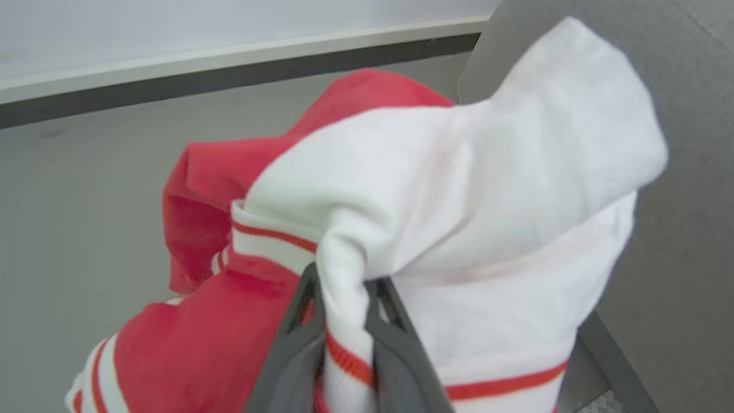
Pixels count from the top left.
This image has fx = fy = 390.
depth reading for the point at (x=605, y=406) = 476 mm
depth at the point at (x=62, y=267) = 413 mm
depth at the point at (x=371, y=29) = 672 mm
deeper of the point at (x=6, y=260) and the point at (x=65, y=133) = The point at (x=65, y=133)
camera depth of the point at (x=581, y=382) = 485 mm
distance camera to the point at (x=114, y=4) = 463 mm
